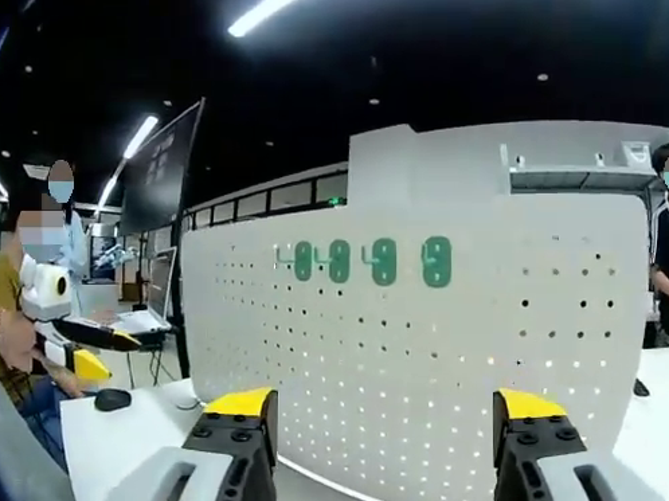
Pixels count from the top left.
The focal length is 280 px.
distance the green hooks at (367,259) and point (353,74)
Measure in feet. Answer in JSON. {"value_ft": 8.3}
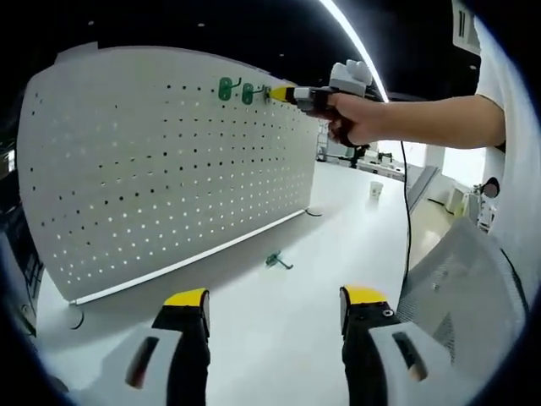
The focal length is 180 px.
distance the bare white worktop at (279,338) and the white pegboard at (161,161)
Measure in feet. Answer in JSON. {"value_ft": 1.0}
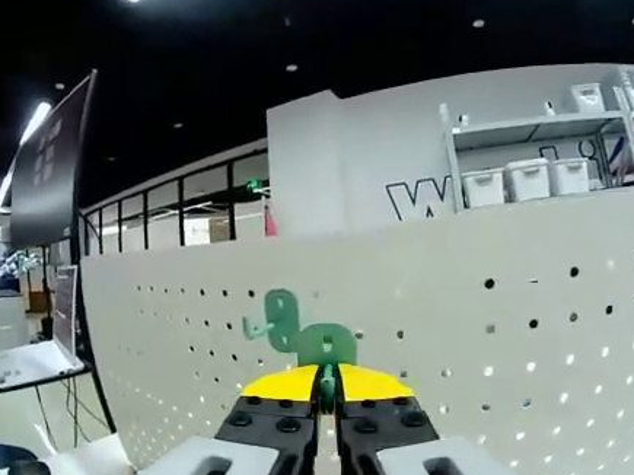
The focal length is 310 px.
distance the green hook at (325,346) and the pegboard at (523,346)
Measure in feet. Answer in JSON. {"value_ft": 0.4}
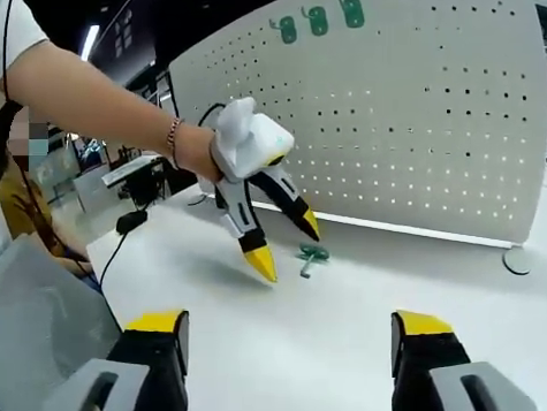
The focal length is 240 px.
distance the pegboard at (422,101) and the hook assembly at (310,255)
Measure in feet. Answer in JSON. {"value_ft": 0.8}
